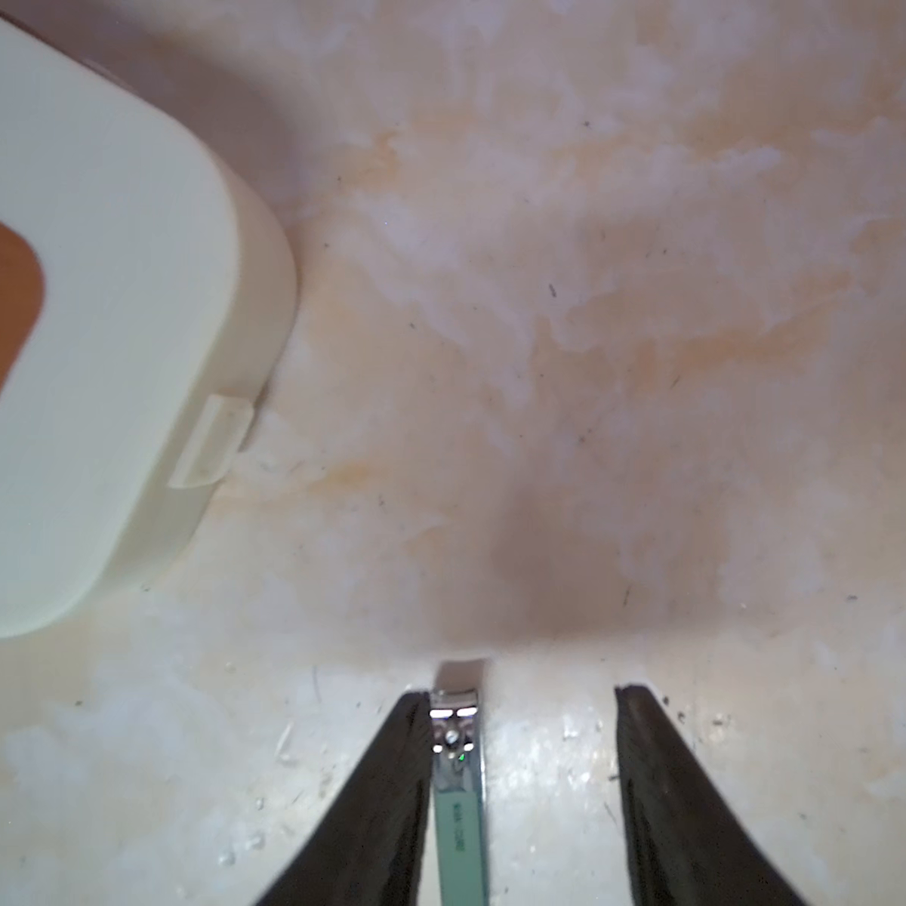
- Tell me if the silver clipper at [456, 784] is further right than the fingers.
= No
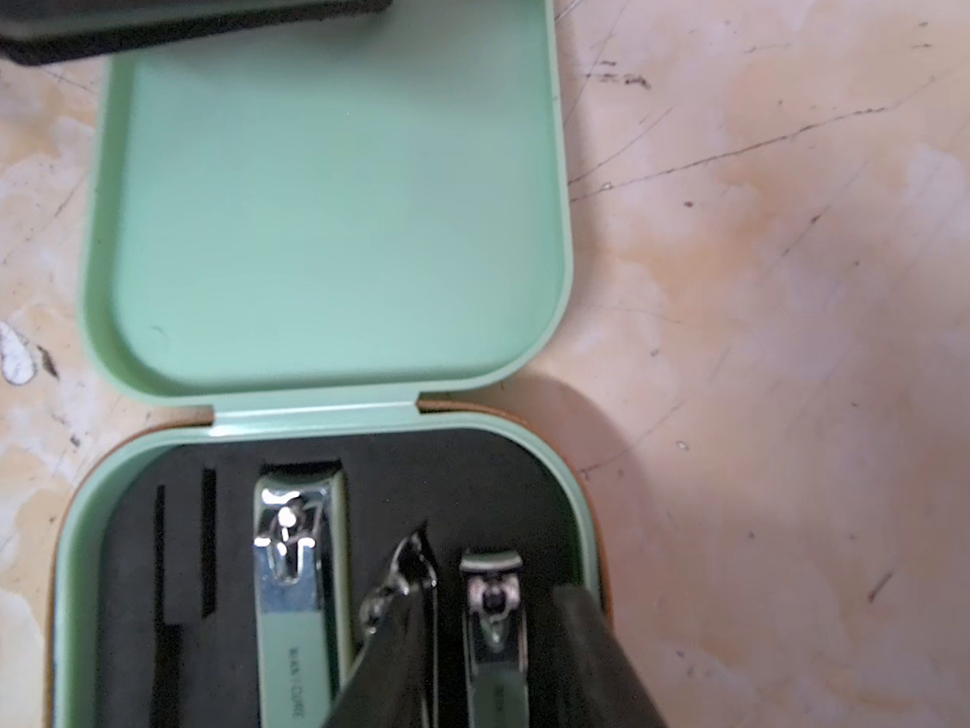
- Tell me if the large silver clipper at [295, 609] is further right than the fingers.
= No
